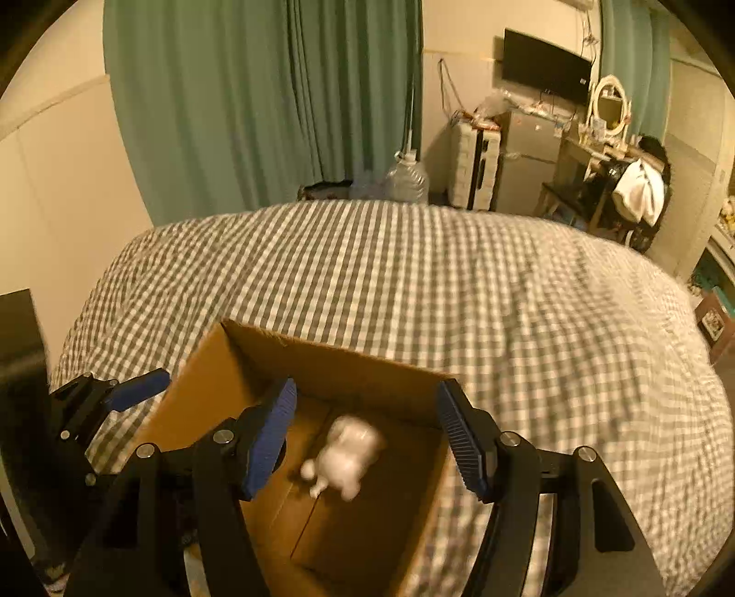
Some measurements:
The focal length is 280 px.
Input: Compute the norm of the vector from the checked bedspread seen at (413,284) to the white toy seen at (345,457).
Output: 243 mm.
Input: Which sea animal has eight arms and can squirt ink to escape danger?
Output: An octopus
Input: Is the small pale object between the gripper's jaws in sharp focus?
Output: No, it looks soft and blurry.
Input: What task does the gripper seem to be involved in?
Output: Putting a toy into a box or taking it out
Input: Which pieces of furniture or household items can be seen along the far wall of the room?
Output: Curtains, a suitcase, a small fridge, a dark screen and an oval mirror
